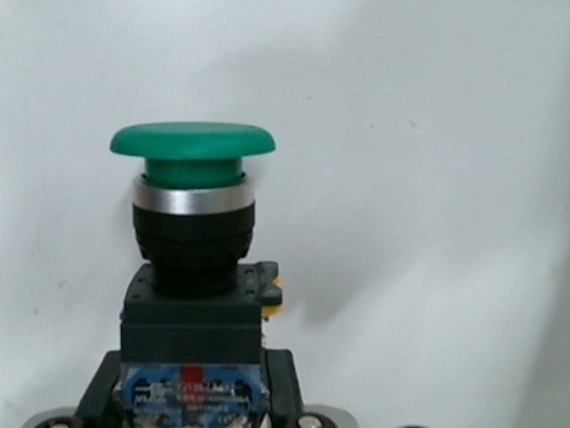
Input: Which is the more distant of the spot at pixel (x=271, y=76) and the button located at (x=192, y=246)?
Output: the spot at pixel (x=271, y=76)
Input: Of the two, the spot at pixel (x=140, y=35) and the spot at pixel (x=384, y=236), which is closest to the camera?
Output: the spot at pixel (x=140, y=35)
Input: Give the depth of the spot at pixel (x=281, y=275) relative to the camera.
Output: 19.0 centimeters
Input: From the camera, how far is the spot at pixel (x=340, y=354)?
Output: 20.0 centimeters
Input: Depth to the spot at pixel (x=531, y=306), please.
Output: 20.2 centimeters
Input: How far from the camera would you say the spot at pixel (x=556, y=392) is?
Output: 21.1 centimeters
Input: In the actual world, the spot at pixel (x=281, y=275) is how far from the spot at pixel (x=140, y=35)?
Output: 8.9 centimeters
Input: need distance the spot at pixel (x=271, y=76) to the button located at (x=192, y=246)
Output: 6.9 centimeters
